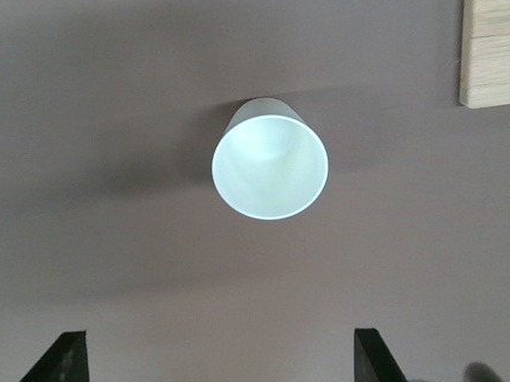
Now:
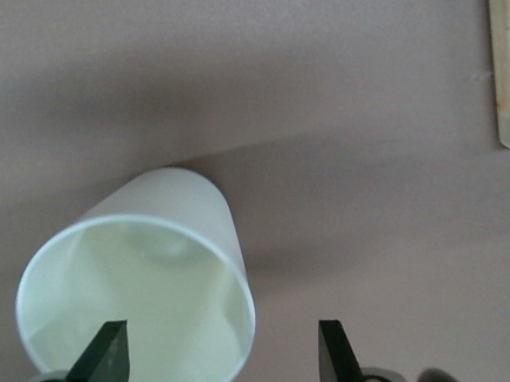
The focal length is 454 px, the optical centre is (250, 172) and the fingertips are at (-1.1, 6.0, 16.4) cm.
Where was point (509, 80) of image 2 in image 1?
[467, 66]
